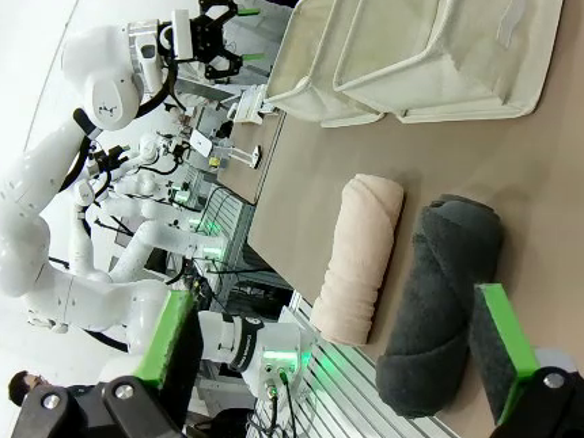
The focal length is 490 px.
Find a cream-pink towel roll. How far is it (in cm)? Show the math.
Location: (370, 208)
Edge pixels: (336, 341), (378, 176)
Span in the image = √((378 - 336)² + (341 - 176)²) = 170 px
Physical span ≈ 21.2 cm
Distance from the camera = focal length · physical span / span in the image = 490 · 21.2 / 170 = 61.1 cm
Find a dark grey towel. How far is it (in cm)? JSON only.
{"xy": [458, 233], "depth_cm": 41.9}
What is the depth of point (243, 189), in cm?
239.8
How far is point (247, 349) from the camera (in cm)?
105.1
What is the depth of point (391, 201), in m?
0.612
